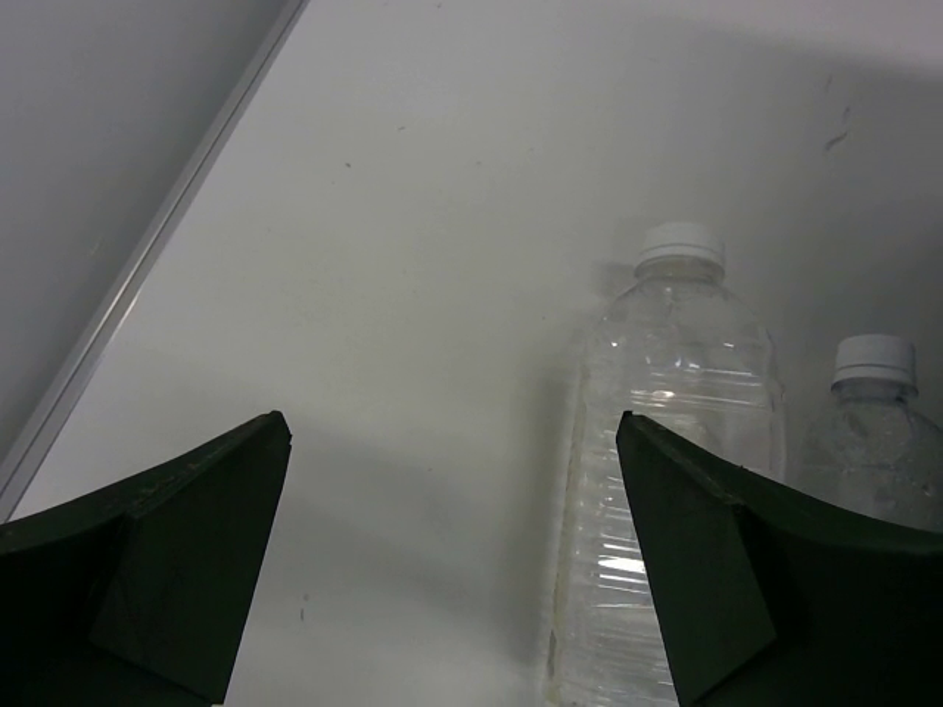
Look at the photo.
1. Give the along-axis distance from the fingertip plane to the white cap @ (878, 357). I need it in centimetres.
7.4 cm
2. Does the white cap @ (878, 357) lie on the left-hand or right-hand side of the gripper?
right
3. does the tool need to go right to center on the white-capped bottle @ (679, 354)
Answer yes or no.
yes
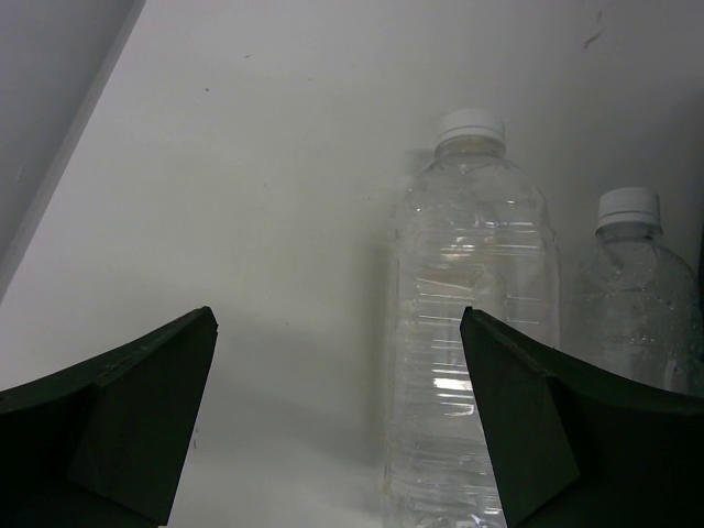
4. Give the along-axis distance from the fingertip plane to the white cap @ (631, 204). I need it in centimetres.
9.1 cm
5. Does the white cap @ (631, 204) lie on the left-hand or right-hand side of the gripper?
right
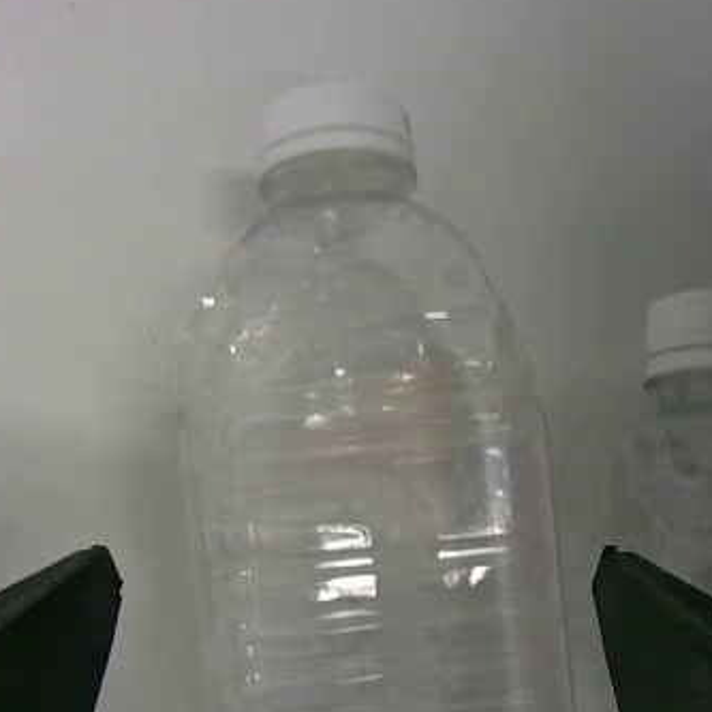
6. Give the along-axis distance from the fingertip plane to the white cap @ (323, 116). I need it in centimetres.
10.9 cm
